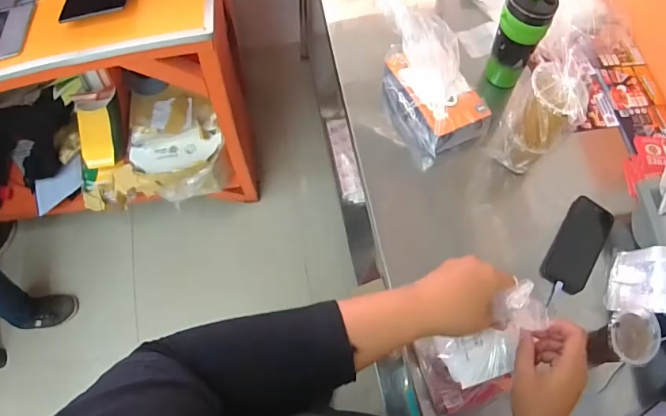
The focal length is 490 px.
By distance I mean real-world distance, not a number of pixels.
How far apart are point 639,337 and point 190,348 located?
0.59m

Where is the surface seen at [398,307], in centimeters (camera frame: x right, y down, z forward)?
(5.8, 9.1, 43.3)

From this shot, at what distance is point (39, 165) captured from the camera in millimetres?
1417

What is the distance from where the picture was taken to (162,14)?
91.0cm

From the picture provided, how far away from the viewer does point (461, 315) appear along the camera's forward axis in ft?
1.49

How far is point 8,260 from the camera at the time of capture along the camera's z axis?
1485 mm

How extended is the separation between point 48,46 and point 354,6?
2.257ft

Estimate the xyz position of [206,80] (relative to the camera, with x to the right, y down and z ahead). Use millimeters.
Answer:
(-284, -277, 1024)

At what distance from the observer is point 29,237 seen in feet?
5.08

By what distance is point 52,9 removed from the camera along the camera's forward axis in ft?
2.92

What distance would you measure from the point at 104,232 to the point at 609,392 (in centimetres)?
173.3

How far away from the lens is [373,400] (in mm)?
1374

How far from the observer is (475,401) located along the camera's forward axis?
548 mm

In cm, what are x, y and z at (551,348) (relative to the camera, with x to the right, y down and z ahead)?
(24.0, 16.3, 48.9)

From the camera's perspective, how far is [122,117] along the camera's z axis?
4.569ft
